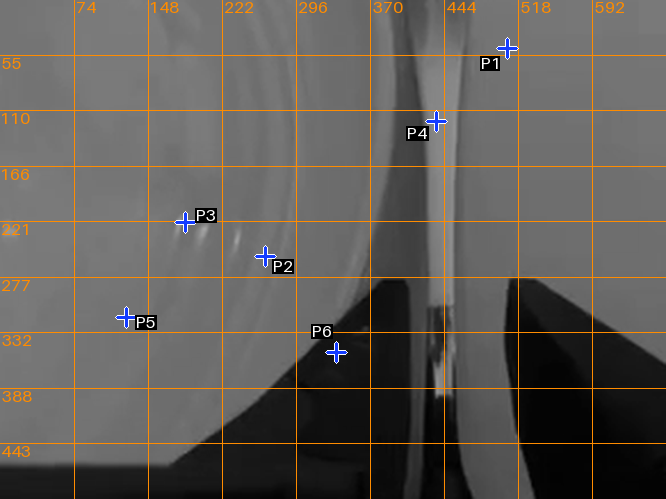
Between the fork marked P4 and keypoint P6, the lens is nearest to keypoint P6.
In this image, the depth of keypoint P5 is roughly 0.135 meters.
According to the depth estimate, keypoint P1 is 0.144 meters from the camera.
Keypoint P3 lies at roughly 0.139 meters from the camera.
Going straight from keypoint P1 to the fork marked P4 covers 0.026 meters.
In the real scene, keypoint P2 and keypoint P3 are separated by 0.019 meters, point to point.
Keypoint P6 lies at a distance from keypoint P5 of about 0.065 meters.
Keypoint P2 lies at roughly 0.131 meters from the camera.
